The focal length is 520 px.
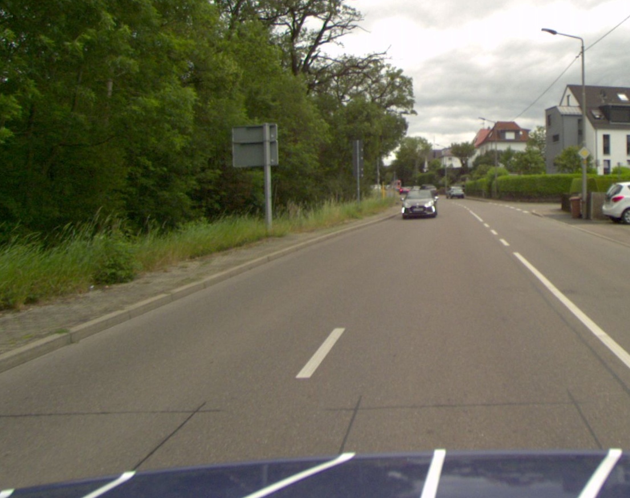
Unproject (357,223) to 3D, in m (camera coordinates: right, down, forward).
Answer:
(2.09, -1.11, 23.05)

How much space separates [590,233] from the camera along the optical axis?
14.9 m

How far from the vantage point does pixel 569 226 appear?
17.4 m

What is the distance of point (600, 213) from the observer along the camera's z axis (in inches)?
759

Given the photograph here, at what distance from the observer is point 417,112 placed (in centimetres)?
7133

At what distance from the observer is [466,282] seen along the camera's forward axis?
28.5ft

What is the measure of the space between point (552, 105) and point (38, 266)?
59335mm

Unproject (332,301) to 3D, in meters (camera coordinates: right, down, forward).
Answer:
(0.36, 0.77, 8.15)

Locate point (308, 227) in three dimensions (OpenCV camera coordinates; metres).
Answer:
(-0.02, -0.84, 20.31)

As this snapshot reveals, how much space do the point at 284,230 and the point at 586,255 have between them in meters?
9.97

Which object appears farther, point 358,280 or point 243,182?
point 243,182

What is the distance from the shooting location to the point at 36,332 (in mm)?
7330

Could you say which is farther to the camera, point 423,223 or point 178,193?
point 178,193

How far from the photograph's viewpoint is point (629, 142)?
51430 mm

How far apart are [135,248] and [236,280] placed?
208 cm

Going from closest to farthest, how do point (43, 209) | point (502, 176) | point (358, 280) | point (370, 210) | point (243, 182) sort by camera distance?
1. point (358, 280)
2. point (43, 209)
3. point (243, 182)
4. point (370, 210)
5. point (502, 176)

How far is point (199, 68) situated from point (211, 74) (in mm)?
471

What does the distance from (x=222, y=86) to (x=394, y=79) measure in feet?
178

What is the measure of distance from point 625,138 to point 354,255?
52333mm

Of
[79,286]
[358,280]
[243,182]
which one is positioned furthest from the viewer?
[243,182]

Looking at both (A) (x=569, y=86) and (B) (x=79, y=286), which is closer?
(B) (x=79, y=286)

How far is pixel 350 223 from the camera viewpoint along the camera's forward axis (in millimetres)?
23044

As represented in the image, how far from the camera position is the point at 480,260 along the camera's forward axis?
10781 millimetres
